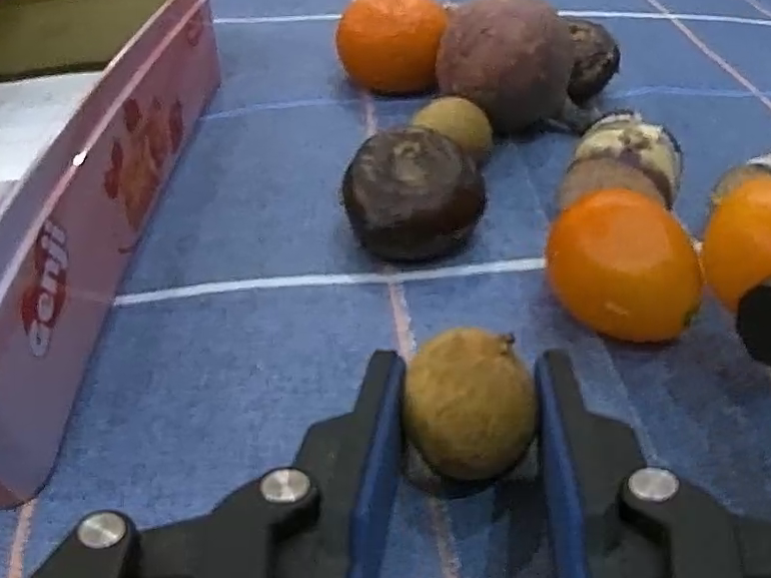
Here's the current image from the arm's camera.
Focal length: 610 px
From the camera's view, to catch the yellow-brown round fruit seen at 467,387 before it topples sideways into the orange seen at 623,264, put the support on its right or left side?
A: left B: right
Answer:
B
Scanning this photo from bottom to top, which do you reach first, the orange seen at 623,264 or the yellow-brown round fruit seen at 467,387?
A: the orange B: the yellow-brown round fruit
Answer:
B
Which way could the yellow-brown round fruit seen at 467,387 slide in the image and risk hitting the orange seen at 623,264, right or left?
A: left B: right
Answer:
B
